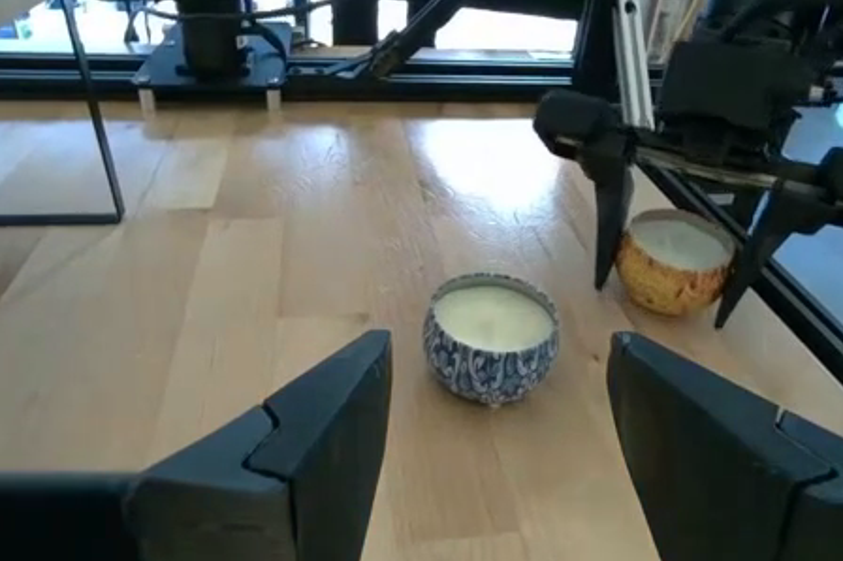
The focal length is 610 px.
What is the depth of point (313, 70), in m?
0.565
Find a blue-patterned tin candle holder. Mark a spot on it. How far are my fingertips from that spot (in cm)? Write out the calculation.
Where the fingertips would meet: at (498, 358), depth ~ 11.0 cm
Blue-patterned tin candle holder: at (493, 317), depth ~ 28.3 cm
Ahead = object depth - fingertip depth = 28.3 - 11.0 = 17.3 cm
Right of the fingertips ~ 1.4 cm
Down from the fingertips ~ 1.1 cm
Straight-line distance = sqrt(ahead**2 + right**2 + down**2) = sqrt(17.3**2 + 1.4**2 + 1.1**2) = 17.4 cm
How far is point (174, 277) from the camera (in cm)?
33.7
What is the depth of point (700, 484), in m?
0.074
